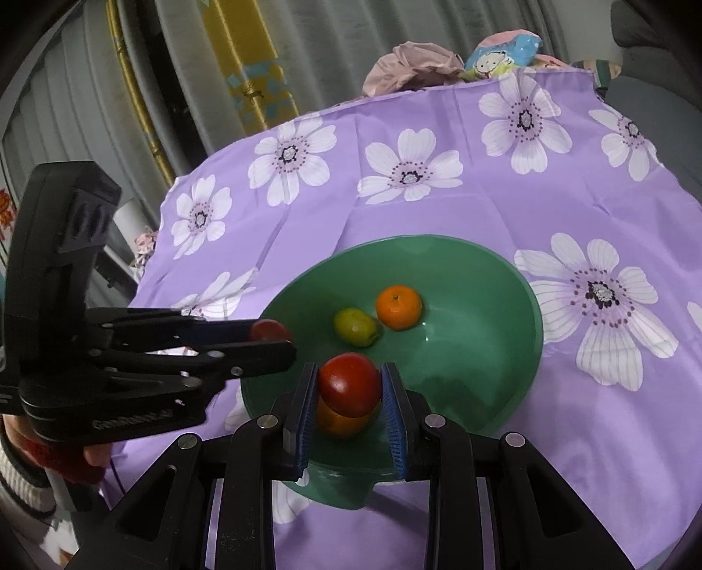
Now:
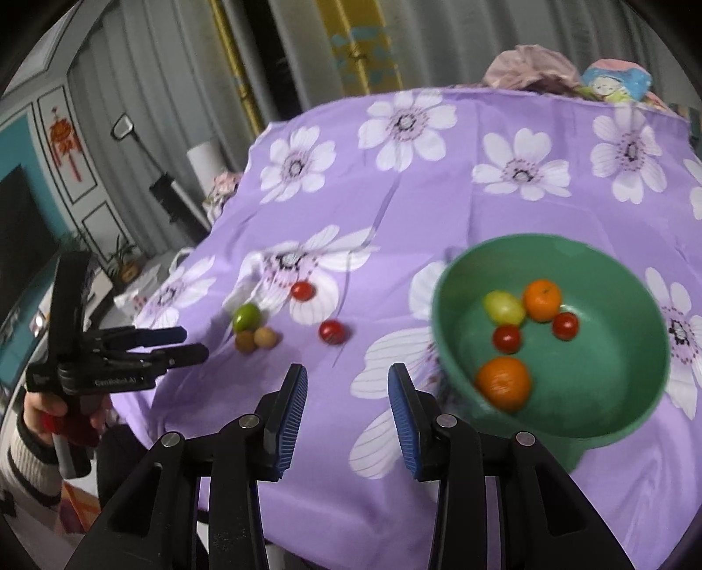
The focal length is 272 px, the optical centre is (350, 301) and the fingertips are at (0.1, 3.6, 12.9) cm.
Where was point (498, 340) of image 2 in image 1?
[342, 362]
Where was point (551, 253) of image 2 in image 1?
[399, 255]
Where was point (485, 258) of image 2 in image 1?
[326, 278]
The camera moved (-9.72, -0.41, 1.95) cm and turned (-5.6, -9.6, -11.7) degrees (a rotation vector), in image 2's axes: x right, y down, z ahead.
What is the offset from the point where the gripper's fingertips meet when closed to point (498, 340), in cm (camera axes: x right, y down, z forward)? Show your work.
Match in image 1: (342, 362)
Lens distortion: too large to triangulate
Depth by eye ≈ 19.7 cm
Right of the camera ≈ 12.1 cm
Down from the camera ≈ 3.1 cm
Offset = (right, down, depth) − fingertips = (12.1, 3.1, 19.7) − (0.1, 3.6, 12.9) = (12.0, -0.5, 6.8) cm
Would closing now pinch that exact spot? no
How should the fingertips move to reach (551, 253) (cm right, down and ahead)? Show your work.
Match in image 1: (399, 255)
Lens distortion: too large to triangulate
Depth by eye ≈ 19.6 cm
Right of the camera ≈ 18.5 cm
Down from the camera ≈ -4.5 cm
Offset = (right, down, depth) − fingertips = (18.5, -4.5, 19.6) − (0.1, 3.6, 12.9) = (18.4, -8.1, 6.7) cm
Would closing now pinch that exact spot? no
